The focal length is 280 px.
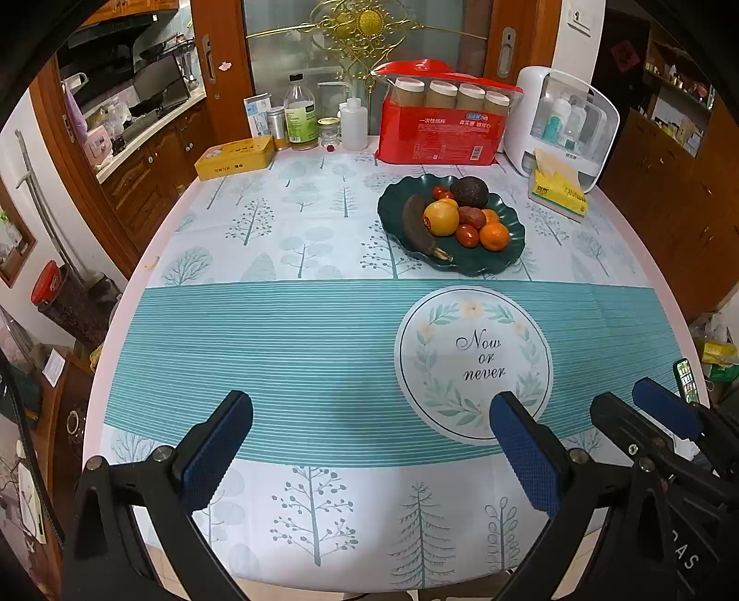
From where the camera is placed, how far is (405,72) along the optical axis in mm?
374

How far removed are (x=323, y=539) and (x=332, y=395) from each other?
0.152 meters

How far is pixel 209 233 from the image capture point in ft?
1.401

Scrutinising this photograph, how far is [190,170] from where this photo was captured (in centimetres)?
144.7

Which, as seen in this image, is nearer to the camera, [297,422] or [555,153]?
[297,422]

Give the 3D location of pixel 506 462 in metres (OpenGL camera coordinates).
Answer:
(0.144, -0.154, -0.241)

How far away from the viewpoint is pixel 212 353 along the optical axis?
1.005ft

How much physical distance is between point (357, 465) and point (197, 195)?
60.3 centimetres

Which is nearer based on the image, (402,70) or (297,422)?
(297,422)

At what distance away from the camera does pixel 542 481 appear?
0.062 meters

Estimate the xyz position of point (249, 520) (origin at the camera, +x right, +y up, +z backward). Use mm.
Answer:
(-117, -204, -206)

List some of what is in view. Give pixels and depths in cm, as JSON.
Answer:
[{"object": "avocado", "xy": [469, 191], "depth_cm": 41.3}, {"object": "yellow tin", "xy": [236, 156], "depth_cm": 51.3}, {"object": "blackened banana", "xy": [416, 224], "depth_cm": 37.8}, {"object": "yellow tissue pack", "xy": [557, 187], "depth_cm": 44.9}, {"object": "yellow-orange fruit", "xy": [441, 217], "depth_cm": 37.9}, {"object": "dark green scalloped plate", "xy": [508, 261], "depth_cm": 36.1}]

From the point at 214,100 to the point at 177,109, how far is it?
4.063 ft

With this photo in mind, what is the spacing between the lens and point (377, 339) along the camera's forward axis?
32.1 cm

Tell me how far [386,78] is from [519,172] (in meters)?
0.383

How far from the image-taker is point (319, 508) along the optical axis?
22.0 cm

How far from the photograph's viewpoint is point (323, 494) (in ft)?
0.749

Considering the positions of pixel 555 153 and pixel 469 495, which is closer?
pixel 469 495
